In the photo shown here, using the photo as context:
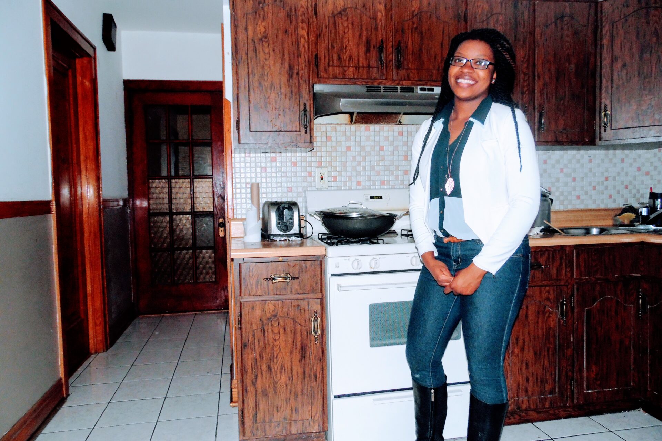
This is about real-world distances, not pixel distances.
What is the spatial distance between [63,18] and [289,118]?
1.62 meters

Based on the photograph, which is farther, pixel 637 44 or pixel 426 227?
pixel 637 44

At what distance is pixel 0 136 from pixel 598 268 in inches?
110

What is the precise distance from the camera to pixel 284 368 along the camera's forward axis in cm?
194

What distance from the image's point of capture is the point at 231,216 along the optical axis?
251 cm

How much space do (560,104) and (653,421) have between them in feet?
5.59

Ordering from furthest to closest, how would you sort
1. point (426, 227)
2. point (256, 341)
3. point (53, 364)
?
point (53, 364), point (256, 341), point (426, 227)

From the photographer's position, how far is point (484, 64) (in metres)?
1.36

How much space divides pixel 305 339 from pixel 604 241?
1497mm

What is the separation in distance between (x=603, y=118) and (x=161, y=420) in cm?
292

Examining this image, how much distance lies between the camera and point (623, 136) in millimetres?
2508

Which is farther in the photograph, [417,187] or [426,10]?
[426,10]

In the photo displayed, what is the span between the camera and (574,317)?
2.12 m

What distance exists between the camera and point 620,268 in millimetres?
2154

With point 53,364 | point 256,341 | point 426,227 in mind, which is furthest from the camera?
point 53,364

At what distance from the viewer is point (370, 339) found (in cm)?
192

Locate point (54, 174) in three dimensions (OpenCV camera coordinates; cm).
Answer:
(-155, -26, 247)

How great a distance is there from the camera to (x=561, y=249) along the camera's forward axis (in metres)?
2.09

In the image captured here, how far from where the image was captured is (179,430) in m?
2.10

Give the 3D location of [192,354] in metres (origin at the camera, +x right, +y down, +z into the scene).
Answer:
(-0.98, 0.95, 3.12)

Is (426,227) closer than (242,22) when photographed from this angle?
Yes

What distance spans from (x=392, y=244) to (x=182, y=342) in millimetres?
2171

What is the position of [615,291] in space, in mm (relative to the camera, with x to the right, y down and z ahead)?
(1391, 350, 2152)
